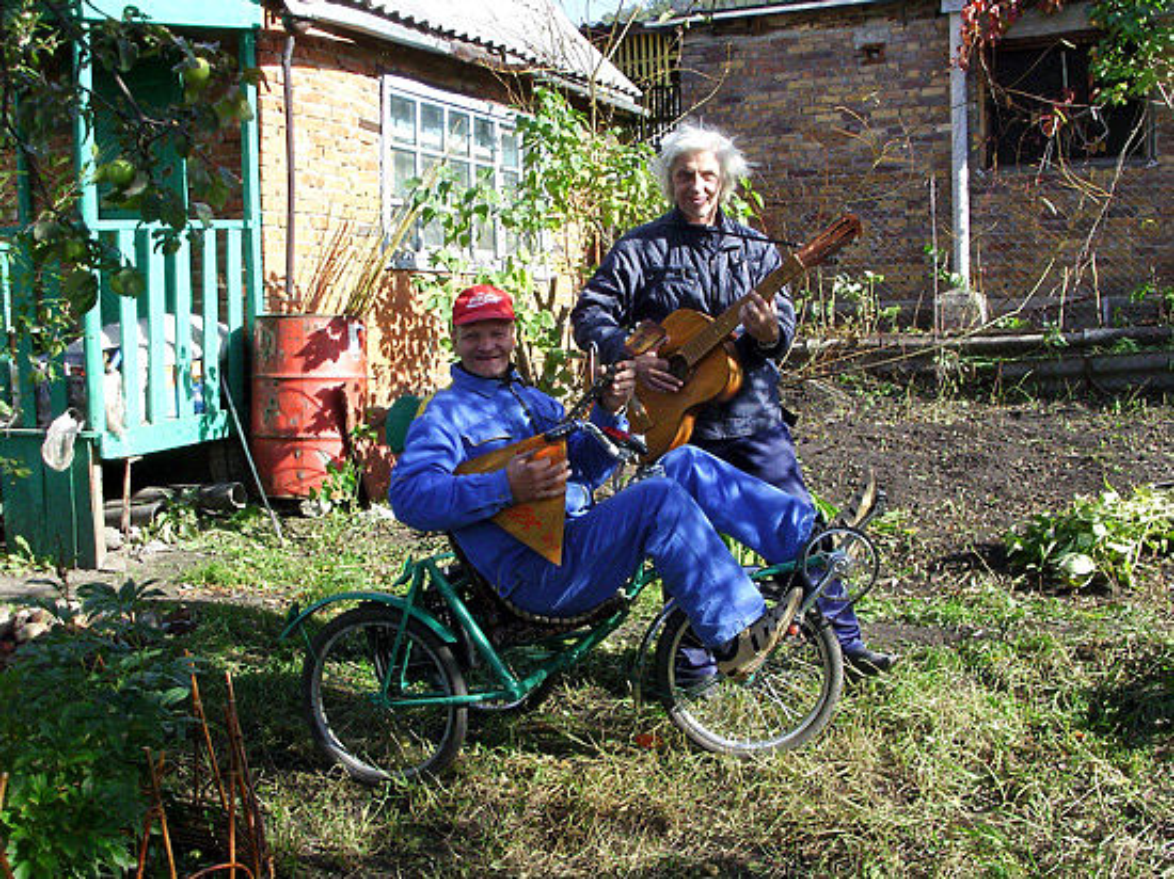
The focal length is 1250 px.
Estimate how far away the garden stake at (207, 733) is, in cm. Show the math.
Endpoints: (191, 678), (225, 810)
Real size ~ 28.4 cm
Apparent size = sqrt((225 - 191)**2 + (810 - 678)**2) = 136 px
Depth = focal length * real size / apparent size = 1250 * 28.4 / 136 = 261.0 cm
